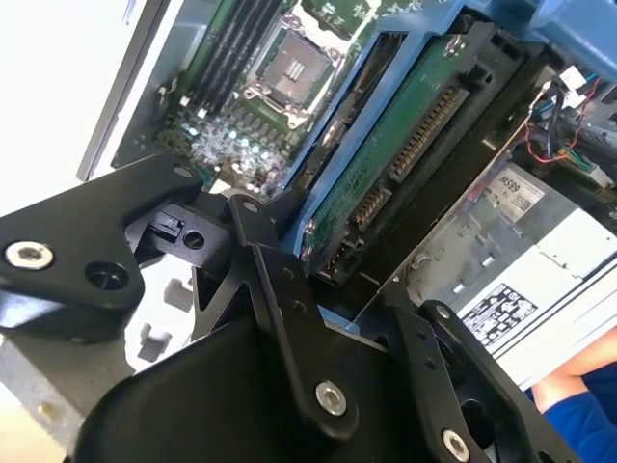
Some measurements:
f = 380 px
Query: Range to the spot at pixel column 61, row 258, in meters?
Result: 0.067 meters
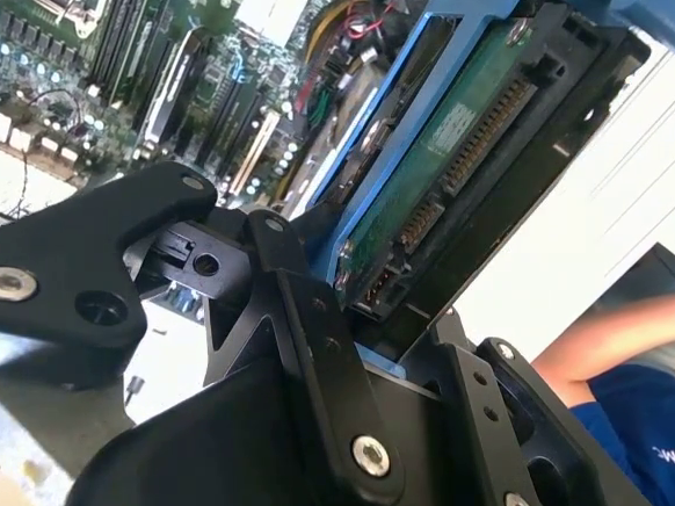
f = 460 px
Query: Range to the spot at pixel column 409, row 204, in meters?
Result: 0.112 meters
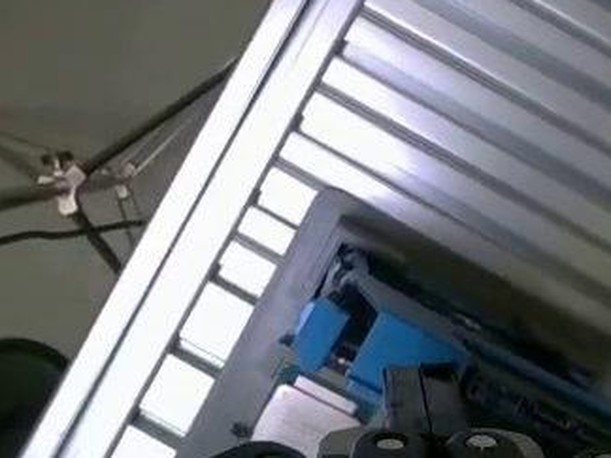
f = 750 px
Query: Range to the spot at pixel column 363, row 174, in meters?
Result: 0.356 meters
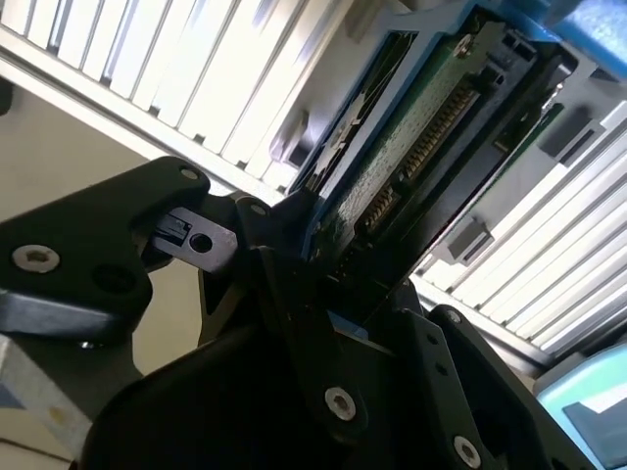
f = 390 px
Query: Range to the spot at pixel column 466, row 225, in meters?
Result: 0.346 meters
